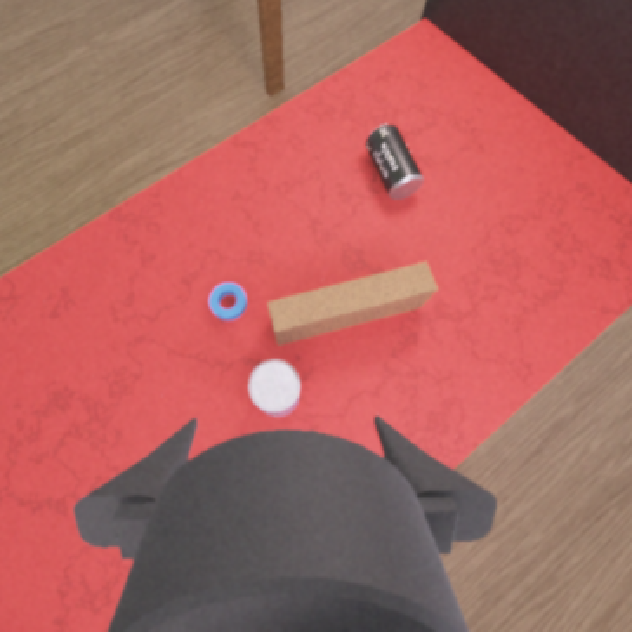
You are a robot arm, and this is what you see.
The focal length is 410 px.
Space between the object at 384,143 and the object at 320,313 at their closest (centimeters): 15.6
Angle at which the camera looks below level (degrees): 73
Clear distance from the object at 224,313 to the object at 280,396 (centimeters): 10.9
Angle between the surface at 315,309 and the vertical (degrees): 89
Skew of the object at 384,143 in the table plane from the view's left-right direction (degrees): 71
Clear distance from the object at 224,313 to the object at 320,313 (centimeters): 4.5
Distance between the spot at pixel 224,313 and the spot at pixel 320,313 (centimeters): 16.6
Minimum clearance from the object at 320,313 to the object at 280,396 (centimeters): 4.4
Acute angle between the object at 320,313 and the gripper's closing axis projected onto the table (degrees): 14
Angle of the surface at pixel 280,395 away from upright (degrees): 89
